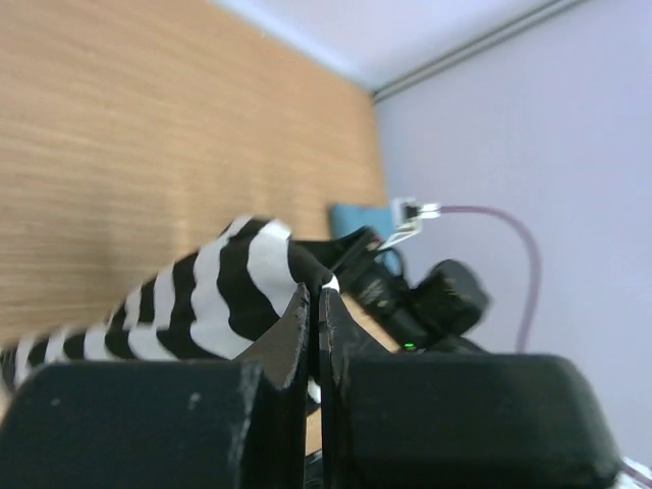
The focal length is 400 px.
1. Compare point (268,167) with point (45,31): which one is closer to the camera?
Point (45,31).
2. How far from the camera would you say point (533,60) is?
Roughly 30in.
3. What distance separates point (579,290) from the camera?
Roughly 27in.
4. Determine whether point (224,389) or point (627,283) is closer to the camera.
Point (224,389).
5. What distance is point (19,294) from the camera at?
Roughly 14in.
